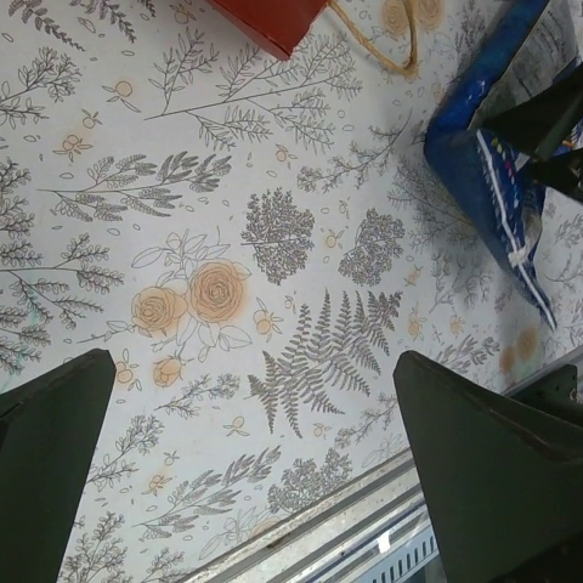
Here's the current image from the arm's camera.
what's the side-to-side gap from the fingers to the blue packet at [530, 51]
Give it in inches. No need to be exact. Spell it out. -> Right by nine inches
Say the depth of the blue packet at [530, 51]. Give it in inches. No need to be exact. Spell it out. -> Sixteen inches
